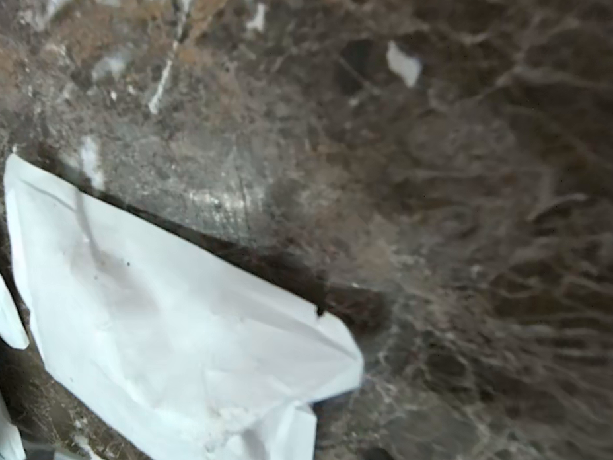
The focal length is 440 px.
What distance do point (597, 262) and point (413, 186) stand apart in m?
0.033

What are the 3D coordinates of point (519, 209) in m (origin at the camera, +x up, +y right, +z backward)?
(0.004, 0.038, -0.093)

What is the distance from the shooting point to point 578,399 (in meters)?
0.106

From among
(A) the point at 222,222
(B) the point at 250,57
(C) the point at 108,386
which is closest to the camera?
(B) the point at 250,57

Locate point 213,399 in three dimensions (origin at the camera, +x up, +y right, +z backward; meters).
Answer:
(-0.046, -0.028, -0.127)

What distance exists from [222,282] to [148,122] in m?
0.043

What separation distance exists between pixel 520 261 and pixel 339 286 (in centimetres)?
3.6

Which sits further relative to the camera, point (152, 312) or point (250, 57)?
point (152, 312)

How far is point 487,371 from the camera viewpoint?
0.110 meters

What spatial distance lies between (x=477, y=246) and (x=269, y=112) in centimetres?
4.9

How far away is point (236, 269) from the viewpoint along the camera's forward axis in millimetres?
112

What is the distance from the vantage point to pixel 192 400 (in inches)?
5.05

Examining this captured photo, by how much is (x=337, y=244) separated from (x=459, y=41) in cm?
4.5

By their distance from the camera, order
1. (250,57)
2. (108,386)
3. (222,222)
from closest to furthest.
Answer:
1. (250,57)
2. (222,222)
3. (108,386)

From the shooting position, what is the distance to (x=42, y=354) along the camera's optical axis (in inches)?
6.19

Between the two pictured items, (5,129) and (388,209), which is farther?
(5,129)

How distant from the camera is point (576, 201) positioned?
0.295 ft

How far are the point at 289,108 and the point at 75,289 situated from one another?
0.264 ft

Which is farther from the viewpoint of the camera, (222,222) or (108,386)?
(108,386)

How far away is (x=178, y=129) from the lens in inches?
4.19

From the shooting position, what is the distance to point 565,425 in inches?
4.32

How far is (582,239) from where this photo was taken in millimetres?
92

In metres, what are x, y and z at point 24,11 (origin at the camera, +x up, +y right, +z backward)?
(0.055, -0.075, -0.105)
